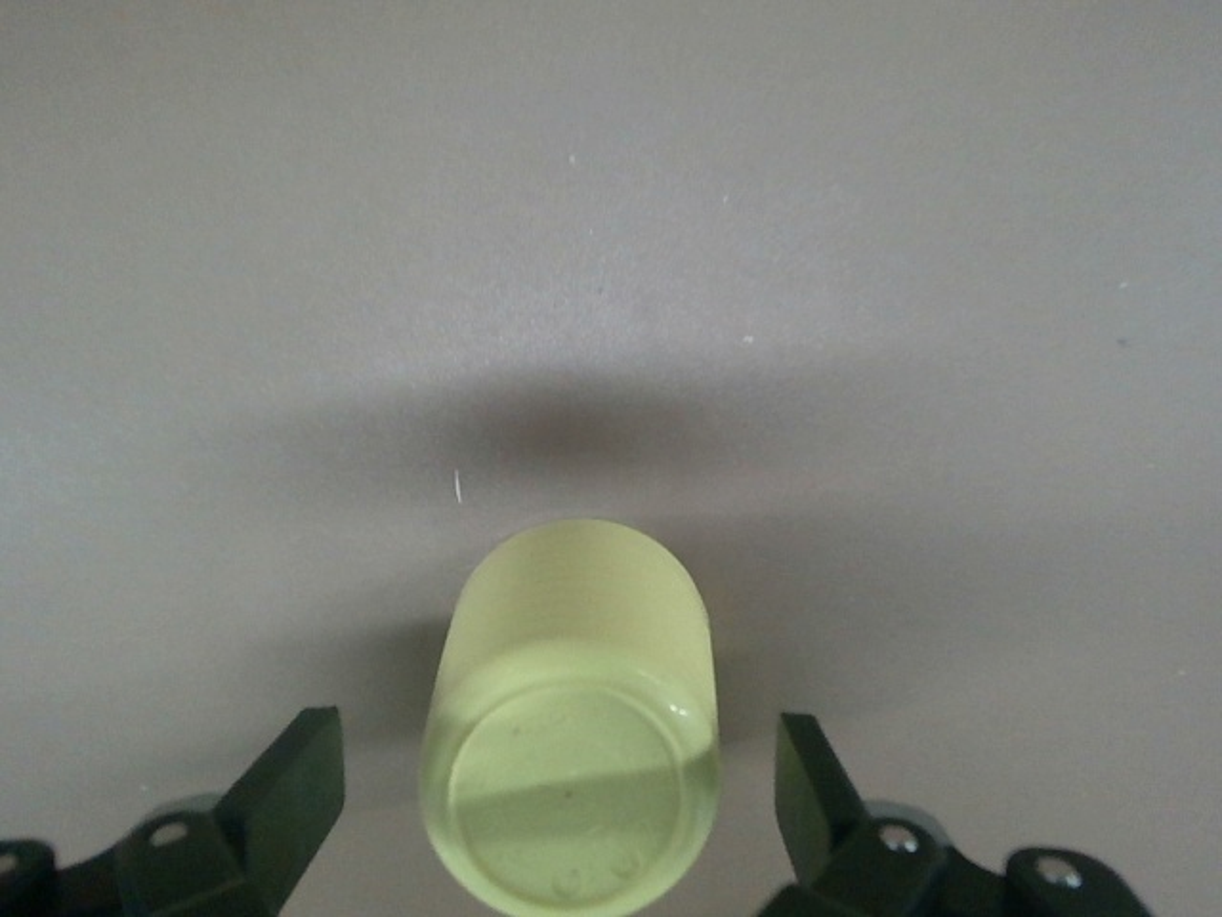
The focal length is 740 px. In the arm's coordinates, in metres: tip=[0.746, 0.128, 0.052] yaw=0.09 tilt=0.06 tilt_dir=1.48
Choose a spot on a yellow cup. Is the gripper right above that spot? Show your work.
Yellow cup: pixel (573, 747)
Where the gripper would land: (567, 730)
Gap right in the image ≈ 0.003 m
Gap up in the image ≈ 0.010 m, after correcting for the viewing angle (in raw pixels, the point is below the landing spot)
Image right, in the arm's axes = (cos(yaw), sin(yaw)) = (cos(0.09), sin(0.09)) = (0.996, 0.090)
Image up, in the arm's axes = (-sin(yaw), cos(yaw)) = (-0.090, 0.996)
Move = gap right · image right + gap up · image up = 0.003 · (0.996, 0.090) + 0.010 · (-0.090, 0.996) = (0.002, 0.010) m
Goal = tip + move = (0.746, 0.128) + (0.002, 0.010) = (0.748, 0.138) m
Distance to move = √(0.002² + 0.010²) = 0.010 m
Lined up (within 0.02 m)? 0.010 < 0.02, so yes
